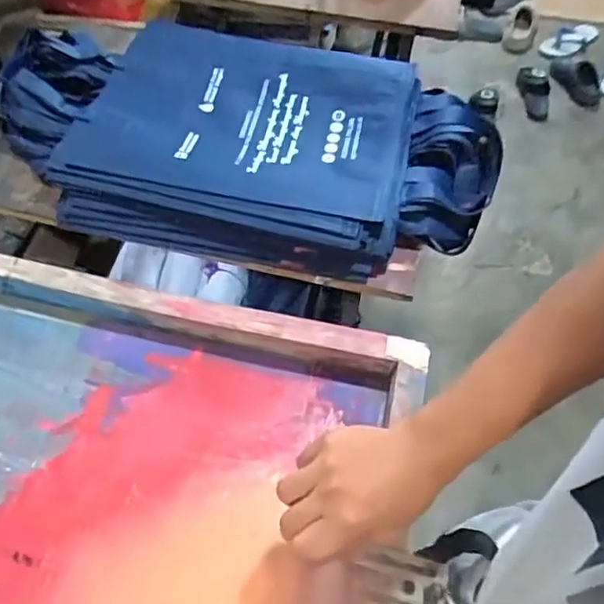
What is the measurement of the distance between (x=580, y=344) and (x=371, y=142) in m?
0.426

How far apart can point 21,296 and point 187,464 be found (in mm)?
284

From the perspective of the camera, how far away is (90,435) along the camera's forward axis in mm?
575

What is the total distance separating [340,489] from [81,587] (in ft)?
0.889

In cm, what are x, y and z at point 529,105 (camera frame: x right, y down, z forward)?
(84.1, -73.3, 230.4)

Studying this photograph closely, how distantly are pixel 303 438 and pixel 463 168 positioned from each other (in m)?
0.404

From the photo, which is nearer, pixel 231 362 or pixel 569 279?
pixel 569 279

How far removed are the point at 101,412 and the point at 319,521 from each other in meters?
0.271

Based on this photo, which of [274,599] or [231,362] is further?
[231,362]

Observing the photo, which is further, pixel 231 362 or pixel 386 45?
pixel 386 45

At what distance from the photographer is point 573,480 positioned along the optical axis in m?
0.361

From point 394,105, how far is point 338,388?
395mm

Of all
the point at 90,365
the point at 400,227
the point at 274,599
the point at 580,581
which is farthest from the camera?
the point at 400,227

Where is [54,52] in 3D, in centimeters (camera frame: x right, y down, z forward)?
(-34.5, -34.7, 80.1)

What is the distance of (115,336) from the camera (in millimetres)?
647

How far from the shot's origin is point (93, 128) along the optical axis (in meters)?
0.761

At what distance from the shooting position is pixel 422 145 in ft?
2.527

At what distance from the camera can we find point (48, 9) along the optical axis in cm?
193.2

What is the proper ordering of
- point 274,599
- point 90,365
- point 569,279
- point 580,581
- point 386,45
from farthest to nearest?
point 386,45
point 90,365
point 274,599
point 569,279
point 580,581

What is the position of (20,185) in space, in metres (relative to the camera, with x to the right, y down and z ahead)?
(-0.373, -0.154, 0.756)

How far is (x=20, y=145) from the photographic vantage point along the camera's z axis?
30.21 inches

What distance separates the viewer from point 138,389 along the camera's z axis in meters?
0.610

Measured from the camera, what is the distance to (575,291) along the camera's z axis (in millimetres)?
441
